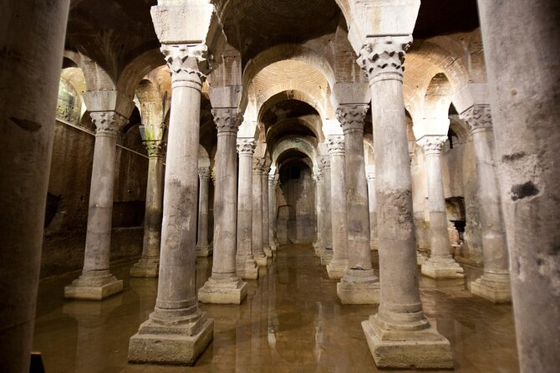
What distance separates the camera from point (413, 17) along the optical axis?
4.40 meters

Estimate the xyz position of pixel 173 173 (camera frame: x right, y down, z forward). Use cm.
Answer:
(-149, -18, 423)

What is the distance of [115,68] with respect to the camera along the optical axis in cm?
815

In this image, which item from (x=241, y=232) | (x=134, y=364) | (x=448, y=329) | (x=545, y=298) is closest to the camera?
(x=545, y=298)

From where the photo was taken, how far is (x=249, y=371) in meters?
3.46

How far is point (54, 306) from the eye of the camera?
634 centimetres

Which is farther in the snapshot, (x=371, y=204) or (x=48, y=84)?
(x=371, y=204)

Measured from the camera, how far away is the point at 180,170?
13.9 ft

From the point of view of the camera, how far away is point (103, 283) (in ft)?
23.5

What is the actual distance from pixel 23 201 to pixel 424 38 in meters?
8.92

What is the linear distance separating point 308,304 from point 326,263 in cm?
515

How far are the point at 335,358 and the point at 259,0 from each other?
723cm

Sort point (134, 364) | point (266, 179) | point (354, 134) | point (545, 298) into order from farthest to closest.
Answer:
point (266, 179), point (354, 134), point (134, 364), point (545, 298)

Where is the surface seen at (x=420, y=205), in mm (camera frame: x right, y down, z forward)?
(6917, 929, 14984)

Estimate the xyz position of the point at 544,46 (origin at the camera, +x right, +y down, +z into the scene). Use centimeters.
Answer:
(138, -73, 158)

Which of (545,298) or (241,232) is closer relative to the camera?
(545,298)

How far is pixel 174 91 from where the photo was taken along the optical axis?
4547mm

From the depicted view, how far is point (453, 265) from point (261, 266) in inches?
249

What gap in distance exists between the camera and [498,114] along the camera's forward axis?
176 centimetres

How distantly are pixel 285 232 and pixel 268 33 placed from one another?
60.9 ft

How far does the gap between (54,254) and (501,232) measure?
12820 mm

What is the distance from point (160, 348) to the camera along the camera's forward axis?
3.69 metres

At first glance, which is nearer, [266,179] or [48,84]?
[48,84]
